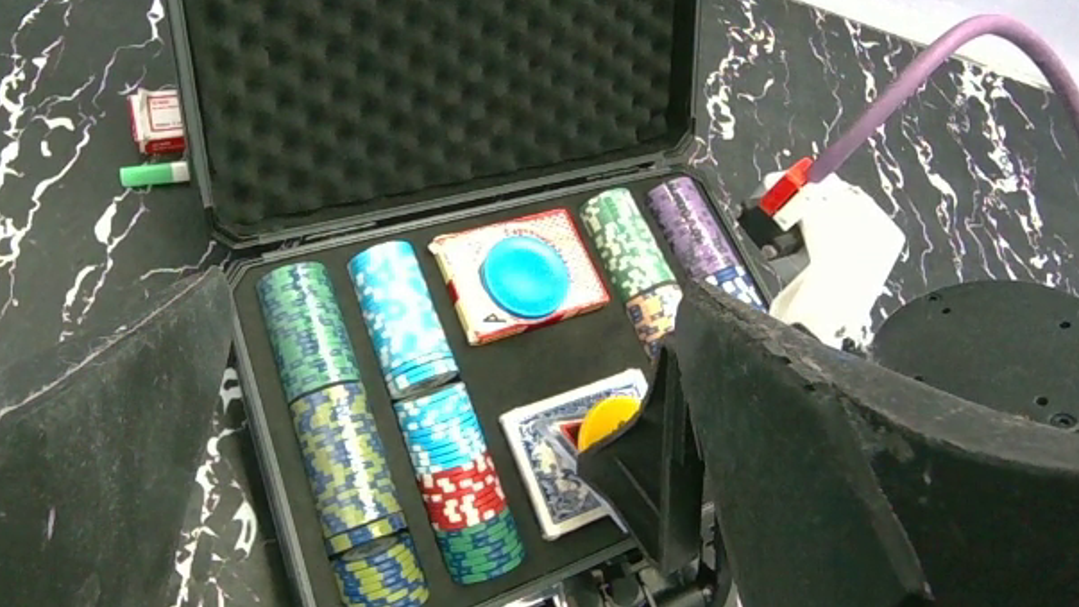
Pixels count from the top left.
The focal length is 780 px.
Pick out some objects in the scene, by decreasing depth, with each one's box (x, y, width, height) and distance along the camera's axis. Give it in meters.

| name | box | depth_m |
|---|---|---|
| red small box | [129, 90, 57, 66] | 0.485 |
| green marker | [120, 161, 70, 27] | 0.481 |
| poker chip | [580, 188, 96, 111] | 0.471 |
| red small box | [429, 208, 181, 138] | 0.446 |
| blue round button | [481, 236, 88, 83] | 0.441 |
| poker chip | [349, 240, 107, 159] | 0.402 |
| poker chip | [258, 261, 102, 140] | 0.392 |
| poker chip | [435, 509, 89, 77] | 0.367 |
| poker chip | [290, 381, 111, 158] | 0.366 |
| poker chip | [326, 512, 80, 41] | 0.355 |

